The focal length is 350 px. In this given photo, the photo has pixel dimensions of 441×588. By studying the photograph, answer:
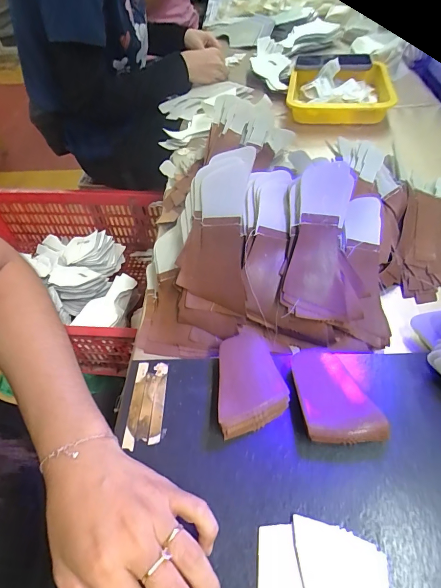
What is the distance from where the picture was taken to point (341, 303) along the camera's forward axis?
348mm

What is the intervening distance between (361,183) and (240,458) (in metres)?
0.365

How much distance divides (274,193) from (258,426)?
0.749ft

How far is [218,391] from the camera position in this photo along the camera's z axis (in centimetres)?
30.9

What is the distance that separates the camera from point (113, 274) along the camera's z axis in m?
0.900

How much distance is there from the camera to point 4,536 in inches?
12.17

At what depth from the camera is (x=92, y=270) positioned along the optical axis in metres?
0.886

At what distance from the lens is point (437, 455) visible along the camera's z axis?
279mm

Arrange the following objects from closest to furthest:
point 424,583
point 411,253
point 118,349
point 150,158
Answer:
point 424,583
point 411,253
point 118,349
point 150,158

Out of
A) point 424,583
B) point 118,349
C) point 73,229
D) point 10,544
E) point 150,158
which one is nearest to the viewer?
point 424,583

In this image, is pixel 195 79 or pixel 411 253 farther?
pixel 195 79

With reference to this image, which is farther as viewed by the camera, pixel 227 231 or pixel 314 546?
pixel 227 231

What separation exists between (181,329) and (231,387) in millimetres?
102

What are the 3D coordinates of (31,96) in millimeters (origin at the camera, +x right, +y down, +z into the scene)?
(-438, -457, 811)

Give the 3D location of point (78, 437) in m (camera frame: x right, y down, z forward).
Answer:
(-0.107, 0.108, 0.263)

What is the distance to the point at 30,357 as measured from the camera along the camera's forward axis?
293mm

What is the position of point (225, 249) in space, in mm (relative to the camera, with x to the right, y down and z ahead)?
(5, -46, 362)

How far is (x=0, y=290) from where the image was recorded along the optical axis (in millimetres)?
309

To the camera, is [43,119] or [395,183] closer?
[395,183]

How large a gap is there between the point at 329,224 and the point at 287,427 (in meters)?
0.200

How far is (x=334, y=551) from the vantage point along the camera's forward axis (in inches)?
9.61

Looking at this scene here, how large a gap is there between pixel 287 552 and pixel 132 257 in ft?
2.726

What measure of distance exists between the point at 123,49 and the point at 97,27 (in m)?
0.093
